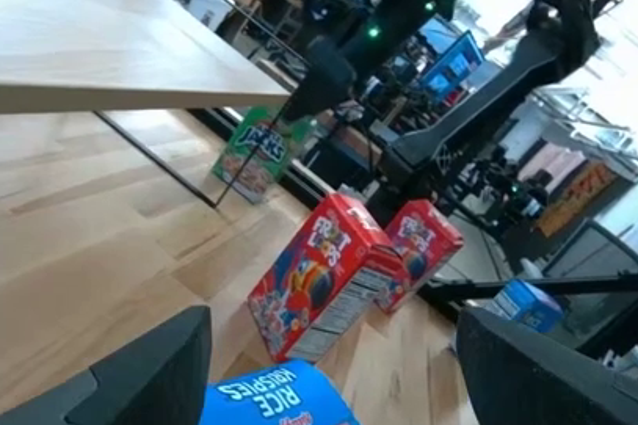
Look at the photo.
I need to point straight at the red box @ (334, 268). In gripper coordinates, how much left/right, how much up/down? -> right 2 cm and down 9 cm
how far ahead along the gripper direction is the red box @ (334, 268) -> 25 cm
